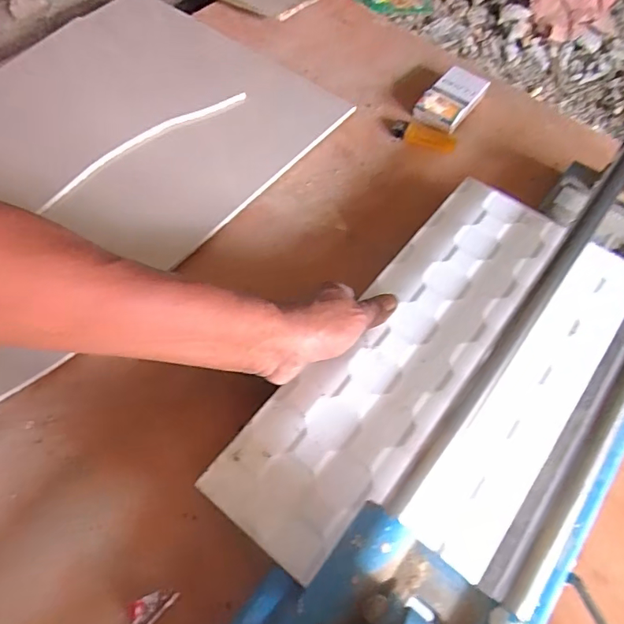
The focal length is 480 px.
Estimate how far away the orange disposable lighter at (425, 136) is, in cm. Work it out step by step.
Endpoints: (387, 126), (455, 143)
Real size ≈ 8.2 cm
Apparent size = √((455 − 387)² + (143 − 126)²) = 70 px
Depth = focal length × real size ÷ apparent size = 480 × 8.2 ÷ 70 = 56.2 cm
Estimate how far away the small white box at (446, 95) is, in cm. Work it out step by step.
Endpoints: (471, 72), (428, 125)
Real size ≈ 8.2 cm
Apparent size = √((471 − 428)² + (125 − 72)²) = 68 px
Depth = focal length × real size ÷ apparent size = 480 × 8.2 ÷ 68 = 57.9 cm
